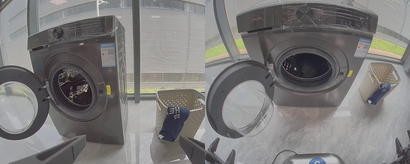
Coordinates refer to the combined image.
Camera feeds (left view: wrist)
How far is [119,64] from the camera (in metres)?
0.52

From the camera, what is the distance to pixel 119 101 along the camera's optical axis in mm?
538

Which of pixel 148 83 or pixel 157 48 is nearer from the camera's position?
pixel 157 48

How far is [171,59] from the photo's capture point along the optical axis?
1.03 meters

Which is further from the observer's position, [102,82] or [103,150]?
[103,150]

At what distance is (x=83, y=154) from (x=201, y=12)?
1932 millimetres

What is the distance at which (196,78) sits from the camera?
3.271ft

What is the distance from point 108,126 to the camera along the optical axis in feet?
2.08

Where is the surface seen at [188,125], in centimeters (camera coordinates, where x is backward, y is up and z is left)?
(-48.5, -30.6, -57.2)

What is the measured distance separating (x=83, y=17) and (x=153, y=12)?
838 mm

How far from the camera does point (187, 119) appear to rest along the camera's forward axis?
0.47 m

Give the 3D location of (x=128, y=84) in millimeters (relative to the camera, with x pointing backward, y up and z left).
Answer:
(-1277, -31, -330)

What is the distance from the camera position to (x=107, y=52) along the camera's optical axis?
0.46 metres

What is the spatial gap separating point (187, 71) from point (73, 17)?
1.66m

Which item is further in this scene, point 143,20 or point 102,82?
point 143,20

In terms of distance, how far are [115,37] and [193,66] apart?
1238 millimetres

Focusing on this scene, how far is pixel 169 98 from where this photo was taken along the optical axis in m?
0.70

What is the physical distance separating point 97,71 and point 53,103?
17.34 inches

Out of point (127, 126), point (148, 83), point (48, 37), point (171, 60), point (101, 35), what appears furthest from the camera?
point (148, 83)

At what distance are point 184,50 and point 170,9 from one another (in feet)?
1.72

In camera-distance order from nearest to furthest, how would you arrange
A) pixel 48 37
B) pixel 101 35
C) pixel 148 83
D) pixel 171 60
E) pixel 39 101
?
pixel 101 35 → pixel 48 37 → pixel 39 101 → pixel 171 60 → pixel 148 83

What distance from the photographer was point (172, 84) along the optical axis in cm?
114.0

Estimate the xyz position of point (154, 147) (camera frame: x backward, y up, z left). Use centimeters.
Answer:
(-58.7, -49.4, -35.5)
